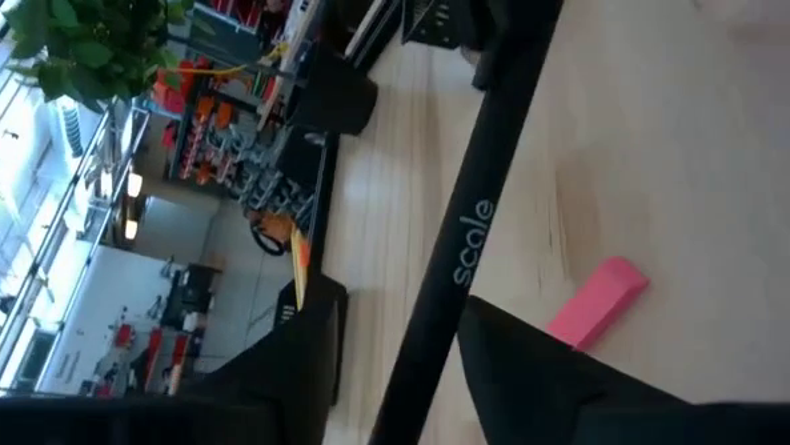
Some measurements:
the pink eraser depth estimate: 0.194 metres
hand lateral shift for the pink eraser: right by 0.103 metres
